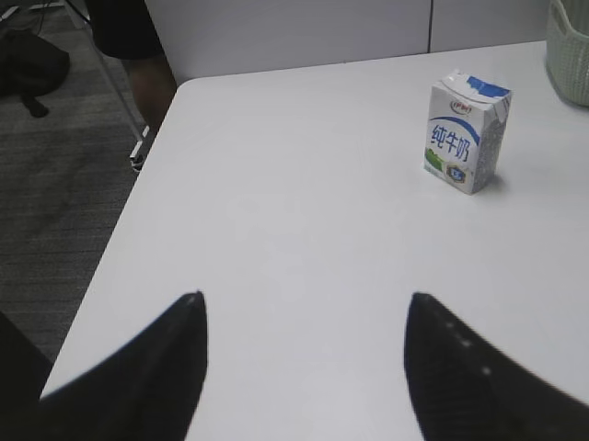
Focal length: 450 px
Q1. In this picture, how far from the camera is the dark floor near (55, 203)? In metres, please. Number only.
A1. 1.483

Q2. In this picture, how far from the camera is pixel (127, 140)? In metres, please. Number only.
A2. 1.676

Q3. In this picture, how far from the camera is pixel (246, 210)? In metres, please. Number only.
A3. 0.488

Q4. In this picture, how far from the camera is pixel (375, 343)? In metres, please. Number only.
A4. 0.366

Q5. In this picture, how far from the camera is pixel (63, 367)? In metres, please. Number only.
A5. 0.387

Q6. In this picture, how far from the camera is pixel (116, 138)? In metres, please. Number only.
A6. 1.690

